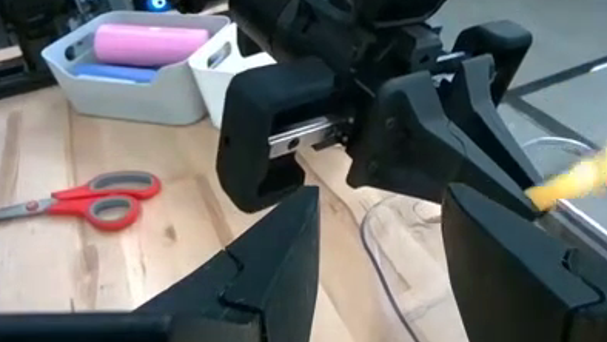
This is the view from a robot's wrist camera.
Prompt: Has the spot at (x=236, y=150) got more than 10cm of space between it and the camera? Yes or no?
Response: yes

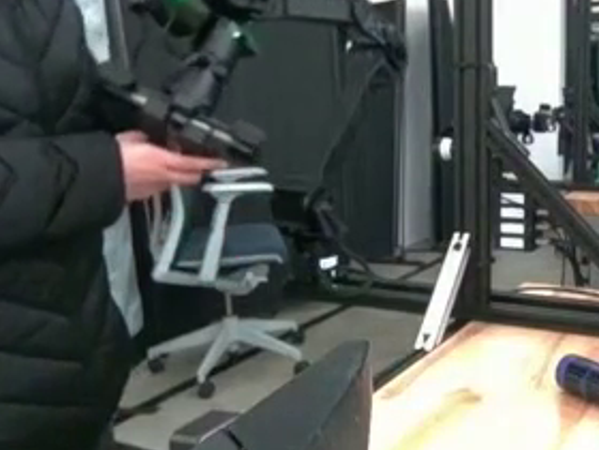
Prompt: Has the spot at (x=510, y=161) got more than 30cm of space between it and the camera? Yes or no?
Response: yes

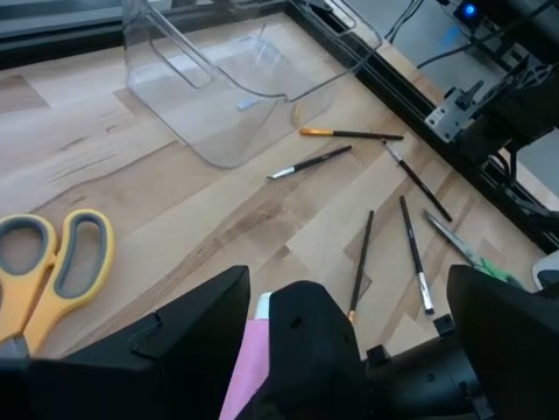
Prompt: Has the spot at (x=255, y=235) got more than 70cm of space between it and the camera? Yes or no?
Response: no

